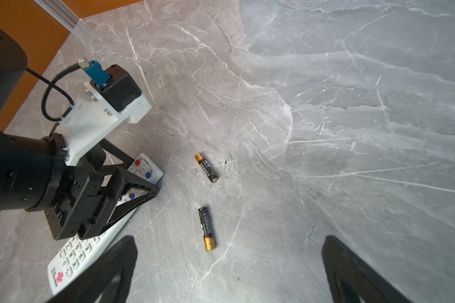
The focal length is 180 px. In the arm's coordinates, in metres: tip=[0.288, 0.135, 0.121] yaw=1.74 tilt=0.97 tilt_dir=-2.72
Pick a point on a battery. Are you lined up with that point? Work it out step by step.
Battery: pixel (204, 215)
Where the gripper would land if it went straight down: (266, 241)
Offset right in the image ≈ -0.068 m
Offset up in the image ≈ 0.025 m
Image right, in the arm's axes = (cos(yaw), sin(yaw)) = (cos(1.74), sin(1.74)) = (-0.168, 0.986)
Image up, in the arm's axes = (-sin(yaw), cos(yaw)) = (-0.986, -0.168)
Move = offset right * image right + offset up * image up = -0.068 * (-0.168, 0.986) + 0.025 * (-0.986, -0.168) = (-0.013, -0.071) m
New position = tip + move = (0.288, 0.135) + (-0.013, -0.071) = (0.275, 0.064) m
Length of the move = sqrt((-0.013)^2 + (-0.071)^2) = 0.072 m
Lined up (within 0.02 m)? 0.072 >= 0.02, so no
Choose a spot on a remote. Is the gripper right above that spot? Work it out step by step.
Remote: pixel (80, 252)
Where the gripper would land if it went straight down: (266, 241)
Offset right in the image ≈ -0.250 m
Offset up in the image ≈ -0.012 m
Image right, in the arm's axes = (cos(yaw), sin(yaw)) = (cos(1.74), sin(1.74)) = (-0.168, 0.986)
Image up, in the arm's axes = (-sin(yaw), cos(yaw)) = (-0.986, -0.168)
Move = offset right * image right + offset up * image up = -0.250 * (-0.168, 0.986) + (-0.012) * (-0.986, -0.168) = (0.054, -0.244) m
New position = tip + move = (0.288, 0.135) + (0.054, -0.244) = (0.342, -0.109) m
Length of the move = sqrt(0.054^2 + (-0.244)^2) = 0.250 m
Lined up (within 0.02 m)? 0.250 >= 0.02, so no
